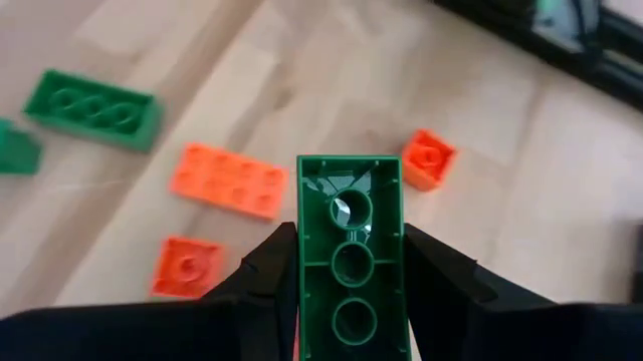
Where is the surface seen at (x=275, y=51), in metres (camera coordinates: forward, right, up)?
(0.247, -0.037, 0.099)

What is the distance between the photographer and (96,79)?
0.712 ft

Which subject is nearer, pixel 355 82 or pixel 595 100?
pixel 355 82

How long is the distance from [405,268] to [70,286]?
19.2cm

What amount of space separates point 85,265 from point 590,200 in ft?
1.20

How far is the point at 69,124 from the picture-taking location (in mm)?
189

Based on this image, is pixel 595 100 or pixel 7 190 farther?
pixel 595 100

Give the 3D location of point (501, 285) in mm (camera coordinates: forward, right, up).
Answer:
(66, 36, -21)

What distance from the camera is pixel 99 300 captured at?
0.18 meters

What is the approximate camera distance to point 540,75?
29.3 centimetres

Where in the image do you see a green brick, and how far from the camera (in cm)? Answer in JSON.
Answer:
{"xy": [351, 263], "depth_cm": 9.2}

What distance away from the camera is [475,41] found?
0.945ft

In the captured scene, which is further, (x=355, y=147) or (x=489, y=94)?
(x=489, y=94)

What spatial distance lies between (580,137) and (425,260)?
0.29m

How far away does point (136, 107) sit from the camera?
0.20 metres

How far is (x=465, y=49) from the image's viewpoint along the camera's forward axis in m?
0.28

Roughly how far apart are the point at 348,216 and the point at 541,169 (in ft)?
0.78

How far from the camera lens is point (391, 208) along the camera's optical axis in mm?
95
